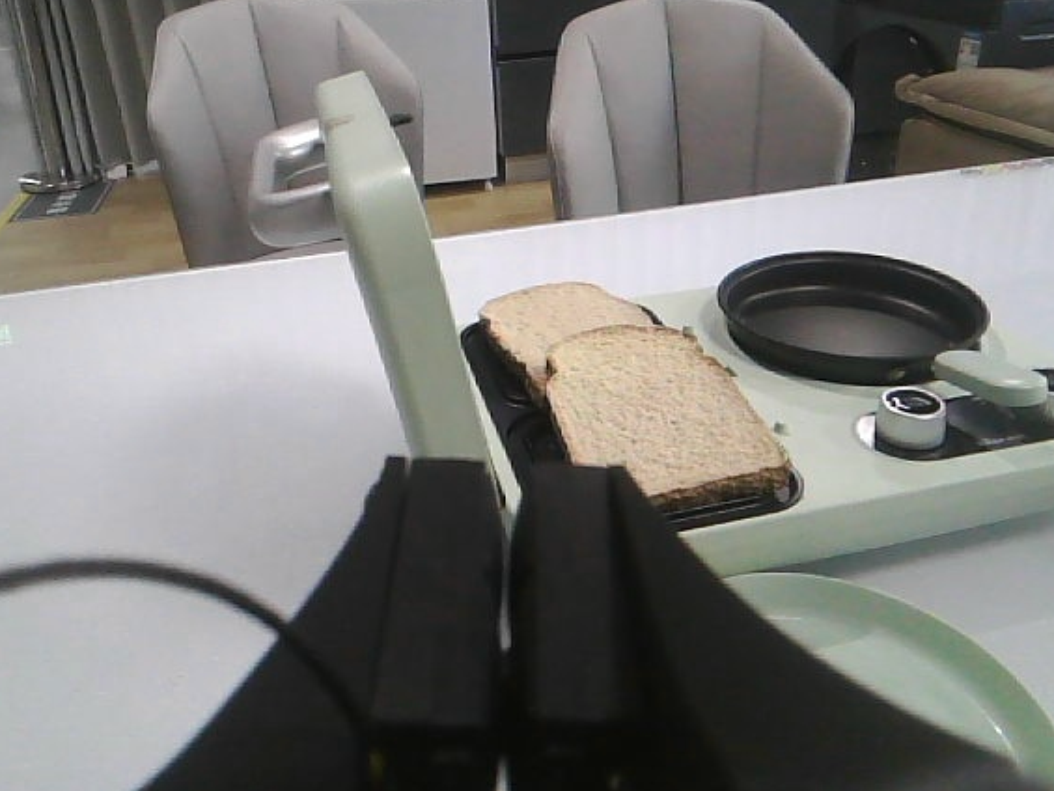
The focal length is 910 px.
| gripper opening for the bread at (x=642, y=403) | 101 mm |
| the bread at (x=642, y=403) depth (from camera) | 489 mm |
